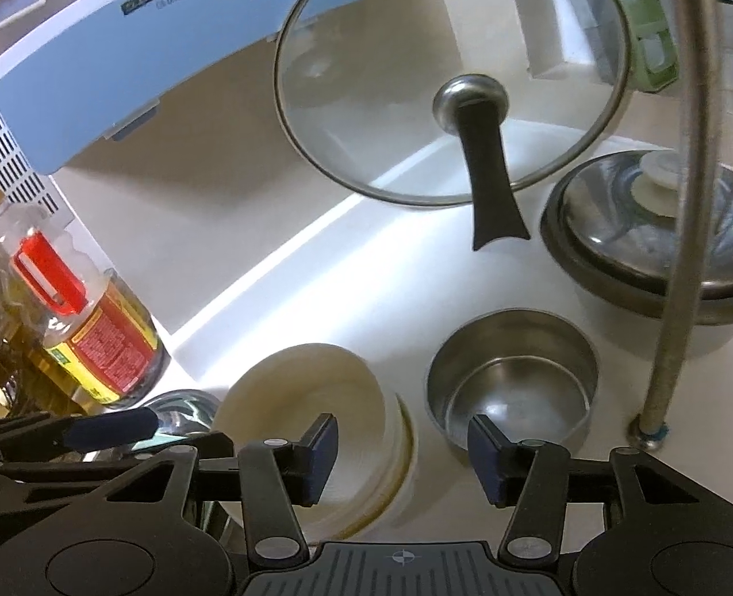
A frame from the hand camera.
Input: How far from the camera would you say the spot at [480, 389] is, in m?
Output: 0.309 m.
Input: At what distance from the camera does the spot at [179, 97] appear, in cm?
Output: 33.5 cm.
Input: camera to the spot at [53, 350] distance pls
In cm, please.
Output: 38.1 cm.
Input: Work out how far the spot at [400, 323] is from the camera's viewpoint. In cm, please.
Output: 39.4 cm.
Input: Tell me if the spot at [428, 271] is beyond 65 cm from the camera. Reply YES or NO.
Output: NO.
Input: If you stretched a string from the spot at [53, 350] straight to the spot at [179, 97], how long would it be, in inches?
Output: 11.4 in.
